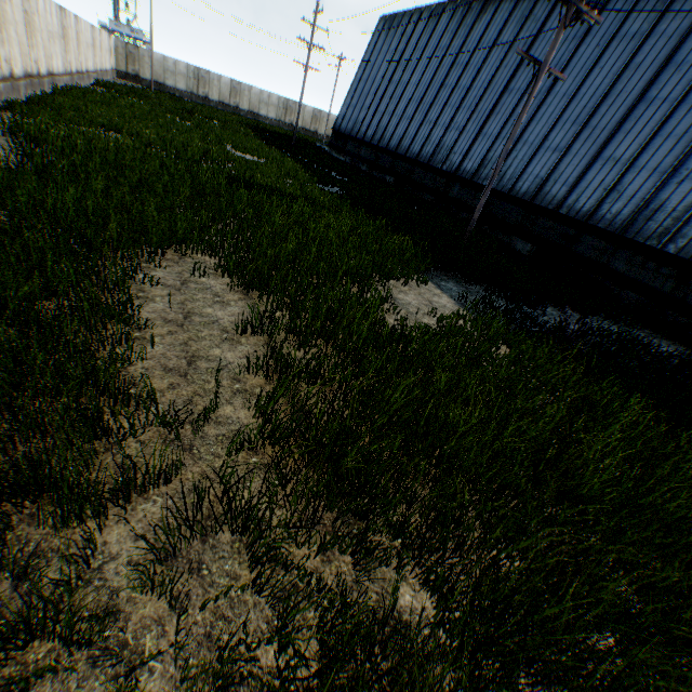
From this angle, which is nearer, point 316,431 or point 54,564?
point 54,564

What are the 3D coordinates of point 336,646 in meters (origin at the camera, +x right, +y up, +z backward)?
(-0.05, -1.75, -2.02)

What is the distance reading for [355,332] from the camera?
4977mm

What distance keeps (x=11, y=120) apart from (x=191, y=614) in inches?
561

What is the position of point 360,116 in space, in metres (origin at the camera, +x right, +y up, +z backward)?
(1.30, 20.39, -30.70)

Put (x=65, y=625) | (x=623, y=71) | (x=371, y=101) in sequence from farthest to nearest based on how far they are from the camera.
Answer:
1. (x=371, y=101)
2. (x=623, y=71)
3. (x=65, y=625)

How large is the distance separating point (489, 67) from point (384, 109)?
9835 millimetres

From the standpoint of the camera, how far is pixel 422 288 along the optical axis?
8.41m

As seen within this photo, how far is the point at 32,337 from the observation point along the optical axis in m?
3.26

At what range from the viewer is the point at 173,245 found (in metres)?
6.45

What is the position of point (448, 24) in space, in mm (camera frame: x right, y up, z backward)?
(6857, 21586, -23219)

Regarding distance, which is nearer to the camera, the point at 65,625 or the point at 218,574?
the point at 65,625

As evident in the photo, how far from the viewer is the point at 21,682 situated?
1.57 metres

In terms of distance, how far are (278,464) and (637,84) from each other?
759 inches

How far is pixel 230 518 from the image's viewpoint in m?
2.44

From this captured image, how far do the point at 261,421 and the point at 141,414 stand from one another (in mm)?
1068

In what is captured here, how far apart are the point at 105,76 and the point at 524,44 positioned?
3493cm

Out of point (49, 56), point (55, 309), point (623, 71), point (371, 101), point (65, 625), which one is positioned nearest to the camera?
point (65, 625)

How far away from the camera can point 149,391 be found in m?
3.23

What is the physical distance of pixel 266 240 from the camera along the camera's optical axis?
7.04 metres

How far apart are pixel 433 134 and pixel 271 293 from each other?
72.6 ft

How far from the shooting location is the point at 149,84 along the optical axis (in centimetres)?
4025

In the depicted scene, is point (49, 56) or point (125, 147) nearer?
point (125, 147)
